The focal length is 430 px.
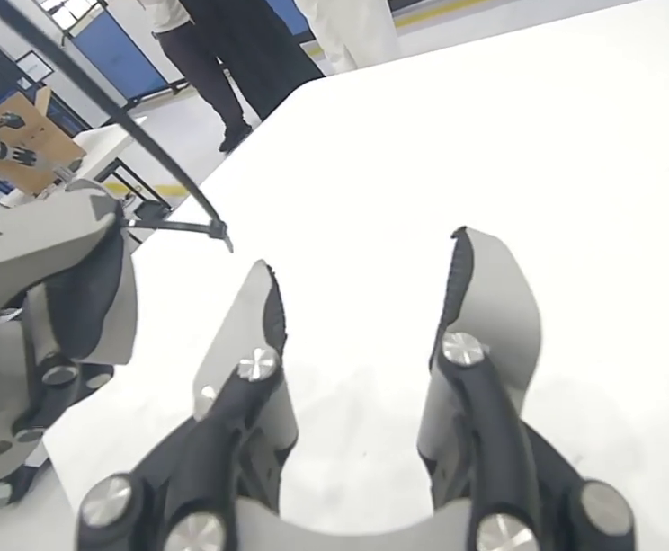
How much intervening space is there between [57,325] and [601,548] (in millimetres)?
138

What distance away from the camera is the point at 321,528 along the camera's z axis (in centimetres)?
20.0

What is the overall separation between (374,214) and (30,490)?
69.80 inches

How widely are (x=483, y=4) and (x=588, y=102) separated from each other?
84.59 inches

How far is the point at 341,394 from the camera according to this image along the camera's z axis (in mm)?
245

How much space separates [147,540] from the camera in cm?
6.7

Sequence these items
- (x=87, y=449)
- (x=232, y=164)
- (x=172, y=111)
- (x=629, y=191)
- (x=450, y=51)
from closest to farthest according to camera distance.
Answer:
(x=629, y=191), (x=87, y=449), (x=450, y=51), (x=232, y=164), (x=172, y=111)

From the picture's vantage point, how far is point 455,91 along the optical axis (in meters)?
0.405

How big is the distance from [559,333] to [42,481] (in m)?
1.848

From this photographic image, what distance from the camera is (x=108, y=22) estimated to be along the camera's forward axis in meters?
3.655

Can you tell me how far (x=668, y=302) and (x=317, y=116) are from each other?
46.7cm

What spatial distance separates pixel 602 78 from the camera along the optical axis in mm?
299

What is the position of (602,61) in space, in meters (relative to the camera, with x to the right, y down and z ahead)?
(0.222, -0.176, 0.313)

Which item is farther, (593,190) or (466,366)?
(593,190)

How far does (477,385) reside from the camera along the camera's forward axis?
78mm

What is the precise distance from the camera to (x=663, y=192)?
0.214 metres

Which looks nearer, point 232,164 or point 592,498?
point 592,498

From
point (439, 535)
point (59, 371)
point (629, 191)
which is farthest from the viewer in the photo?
point (629, 191)

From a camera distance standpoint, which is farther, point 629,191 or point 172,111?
point 172,111

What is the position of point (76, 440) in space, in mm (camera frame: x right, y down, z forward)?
(-208, 135, 353)

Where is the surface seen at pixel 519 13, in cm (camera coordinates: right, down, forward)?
(84.3, -117.6, 173.5)

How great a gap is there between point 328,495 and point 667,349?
0.173 m

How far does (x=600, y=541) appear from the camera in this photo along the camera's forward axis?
0.060 m
